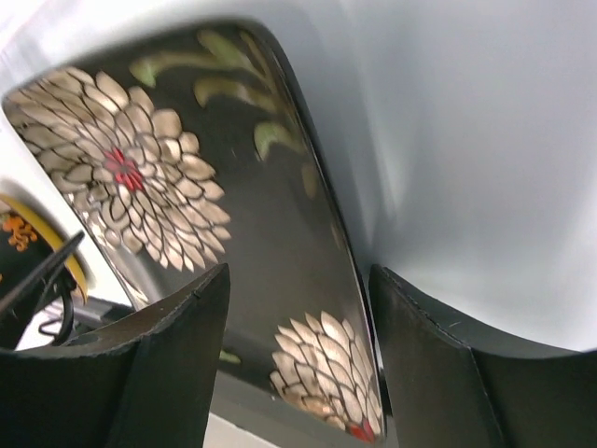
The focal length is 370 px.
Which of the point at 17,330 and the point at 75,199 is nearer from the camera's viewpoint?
the point at 75,199

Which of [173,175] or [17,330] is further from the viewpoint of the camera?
[17,330]

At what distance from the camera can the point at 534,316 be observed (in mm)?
118

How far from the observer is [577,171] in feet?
0.287

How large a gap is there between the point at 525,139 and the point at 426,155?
25 millimetres

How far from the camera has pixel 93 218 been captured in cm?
20.2

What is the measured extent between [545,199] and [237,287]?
136mm

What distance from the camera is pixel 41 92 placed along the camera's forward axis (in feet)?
0.497

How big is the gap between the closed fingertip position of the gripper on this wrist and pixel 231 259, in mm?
39

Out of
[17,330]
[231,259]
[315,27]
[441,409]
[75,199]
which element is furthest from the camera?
[17,330]

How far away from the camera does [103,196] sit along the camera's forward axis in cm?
18.8

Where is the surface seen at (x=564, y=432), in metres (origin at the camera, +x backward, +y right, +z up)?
(-0.043, 0.031, -0.025)

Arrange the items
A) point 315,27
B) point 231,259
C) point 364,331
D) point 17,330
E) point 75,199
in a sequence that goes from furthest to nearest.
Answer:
point 17,330, point 75,199, point 231,259, point 364,331, point 315,27

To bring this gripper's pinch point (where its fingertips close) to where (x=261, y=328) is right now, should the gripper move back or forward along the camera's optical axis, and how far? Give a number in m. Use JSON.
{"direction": "forward", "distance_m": 0.044}

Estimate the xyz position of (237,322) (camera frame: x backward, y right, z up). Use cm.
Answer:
(-20.3, -3.6, -5.3)

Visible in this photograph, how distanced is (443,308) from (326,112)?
0.221 feet

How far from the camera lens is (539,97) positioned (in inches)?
3.27

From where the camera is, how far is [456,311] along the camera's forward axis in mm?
93

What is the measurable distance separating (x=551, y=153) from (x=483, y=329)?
1.82 inches

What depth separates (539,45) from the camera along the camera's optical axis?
7.8 centimetres

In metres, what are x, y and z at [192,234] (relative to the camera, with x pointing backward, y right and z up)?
(-0.174, -0.052, -0.004)

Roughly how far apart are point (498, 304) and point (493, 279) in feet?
0.037

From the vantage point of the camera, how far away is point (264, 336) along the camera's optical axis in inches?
7.78

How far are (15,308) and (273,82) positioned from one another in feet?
0.716

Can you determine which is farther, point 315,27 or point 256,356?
point 256,356

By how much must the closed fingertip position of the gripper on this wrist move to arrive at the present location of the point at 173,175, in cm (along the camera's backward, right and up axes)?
(-0.5, -5.4, 3.8)

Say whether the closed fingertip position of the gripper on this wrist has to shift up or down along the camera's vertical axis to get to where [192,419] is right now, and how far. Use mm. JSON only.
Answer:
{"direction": "down", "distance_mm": 35}
